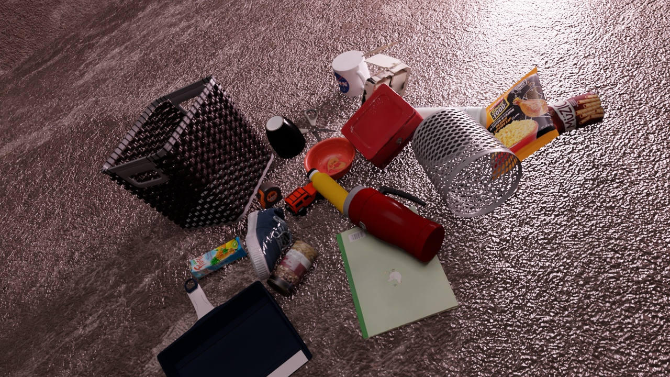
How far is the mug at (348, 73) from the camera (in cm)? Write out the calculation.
Edges: (345, 51), (360, 95)
Physical size across the view ≈ 12.7 cm
Apparent size = √((360 - 345)² + (95 - 51)²) = 46 px
Focal length ≈ 480 px
Depth = focal length × physical size / apparent size = 480 × 12.7 / 46 = 132.5 cm
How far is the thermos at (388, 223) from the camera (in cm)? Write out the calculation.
Edges: (346, 196), (440, 248)
Physical size across the view ≈ 21.2 cm
Apparent size = √((440 - 346)² + (248 - 196)²) = 107 px
Depth = focal length × physical size / apparent size = 480 × 21.2 / 107 = 95.1 cm
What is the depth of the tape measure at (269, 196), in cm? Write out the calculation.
Edges: (259, 202), (279, 187)
Physical size across the view ≈ 6.0 cm
Apparent size = √((279 - 259)² + (202 - 187)²) = 25 px
Depth = focal length × physical size / apparent size = 480 × 6.0 / 25 = 115.2 cm
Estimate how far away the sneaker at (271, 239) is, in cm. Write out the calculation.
Edges: (267, 208), (266, 279)
Physical size across the view ≈ 14.8 cm
Apparent size = √((267 - 266)² + (279 - 208)²) = 71 px
Depth = focal length × physical size / apparent size = 480 × 14.8 / 71 = 100.1 cm
